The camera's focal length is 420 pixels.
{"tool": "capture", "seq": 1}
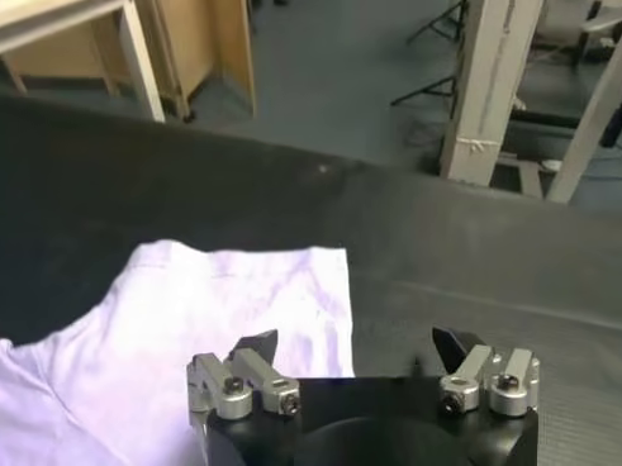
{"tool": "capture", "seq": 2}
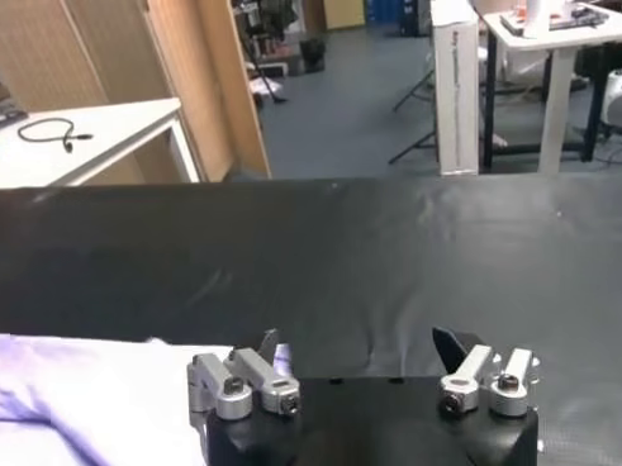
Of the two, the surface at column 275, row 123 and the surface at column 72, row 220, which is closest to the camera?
surface at column 72, row 220

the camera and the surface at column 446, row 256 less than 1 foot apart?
No.

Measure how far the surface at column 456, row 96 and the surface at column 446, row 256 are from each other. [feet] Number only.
2.9

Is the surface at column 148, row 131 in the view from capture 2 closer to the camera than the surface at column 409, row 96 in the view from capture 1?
Yes.

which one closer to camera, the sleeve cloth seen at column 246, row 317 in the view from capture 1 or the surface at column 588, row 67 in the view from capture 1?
sleeve cloth seen at column 246, row 317 in the view from capture 1

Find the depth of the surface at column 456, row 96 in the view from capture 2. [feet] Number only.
3.8

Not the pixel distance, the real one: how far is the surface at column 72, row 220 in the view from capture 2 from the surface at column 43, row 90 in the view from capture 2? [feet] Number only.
6.8

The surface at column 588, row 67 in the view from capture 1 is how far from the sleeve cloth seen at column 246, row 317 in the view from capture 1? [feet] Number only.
9.9

